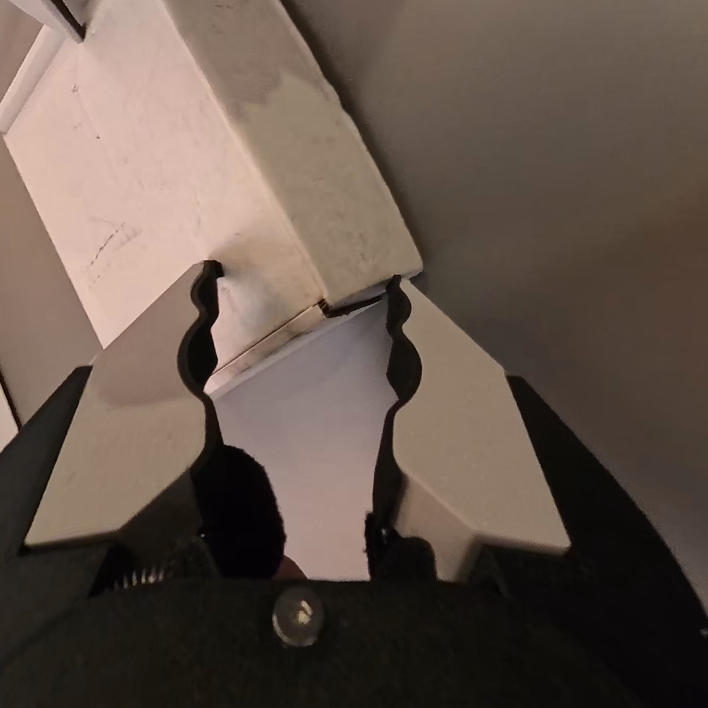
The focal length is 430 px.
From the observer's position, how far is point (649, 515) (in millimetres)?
156

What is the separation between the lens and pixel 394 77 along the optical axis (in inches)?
6.01

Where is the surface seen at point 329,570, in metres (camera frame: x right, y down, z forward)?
(-0.014, 0.101, 0.214)

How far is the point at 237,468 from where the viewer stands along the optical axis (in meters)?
0.209

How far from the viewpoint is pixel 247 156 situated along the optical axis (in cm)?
12.6

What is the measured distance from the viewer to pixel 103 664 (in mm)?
45

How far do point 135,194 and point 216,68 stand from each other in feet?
0.176

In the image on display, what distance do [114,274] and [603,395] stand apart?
18.2 centimetres

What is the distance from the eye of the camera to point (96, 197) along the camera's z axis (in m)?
0.154

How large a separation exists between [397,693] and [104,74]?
0.193 meters

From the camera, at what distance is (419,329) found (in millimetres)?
106

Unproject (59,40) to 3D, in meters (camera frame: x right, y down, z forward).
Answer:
(-0.116, -0.124, 0.145)

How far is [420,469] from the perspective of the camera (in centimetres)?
7.4

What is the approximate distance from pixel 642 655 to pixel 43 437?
91mm

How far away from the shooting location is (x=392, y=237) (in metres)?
0.146

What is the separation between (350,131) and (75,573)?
0.487 feet

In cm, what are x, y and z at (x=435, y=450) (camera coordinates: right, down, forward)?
(1.3, 1.6, 7.7)
